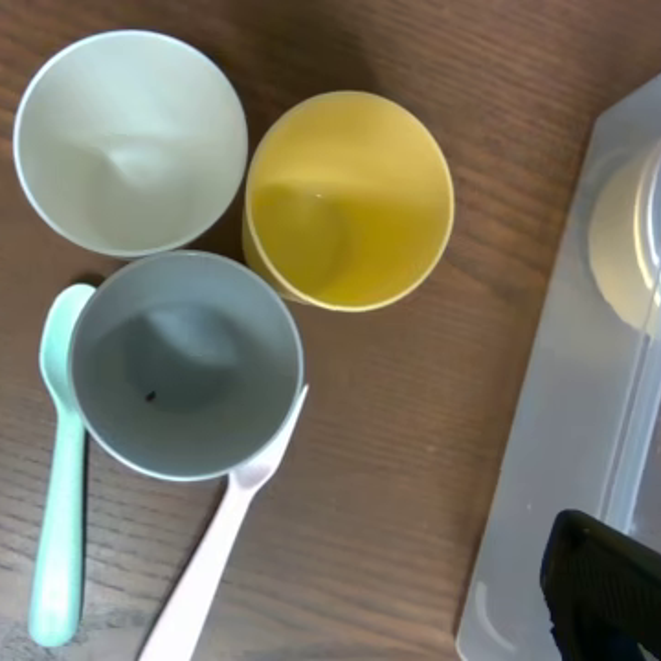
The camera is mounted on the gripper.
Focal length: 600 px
<question>Holding the camera still, in which sideways direction must the teal spoon seen at 57,581 be moved to be centred in the image?
A: right
B: left</question>
<answer>A</answer>
<question>The yellow cup seen at 347,201 is fixed in place; which horizontal direction should the teal spoon seen at 57,581 be shifted to reach it?
A: right
B: left</question>
<answer>A</answer>
<question>Where is the teal spoon seen at 57,581 vertically in the frame compared to the yellow cup seen at 347,201, up or down?
A: up
B: down</question>
<answer>B</answer>
